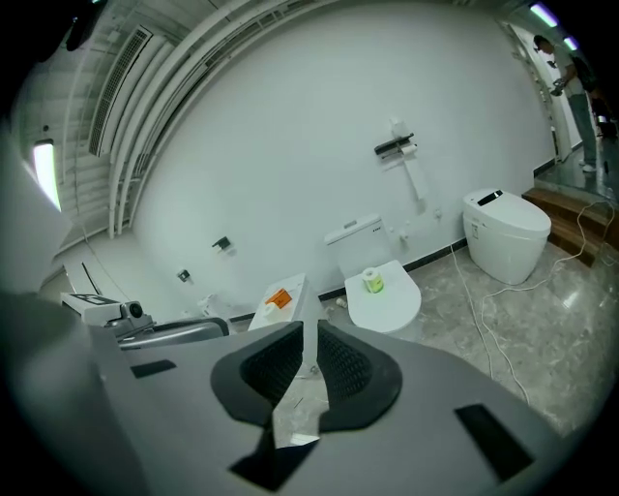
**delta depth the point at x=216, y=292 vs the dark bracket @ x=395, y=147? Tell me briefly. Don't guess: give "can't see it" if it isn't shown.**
Subtracting the depth of the dark bracket @ x=395, y=147 from that of the point at x=216, y=292 gives 98.2cm.

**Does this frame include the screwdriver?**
no

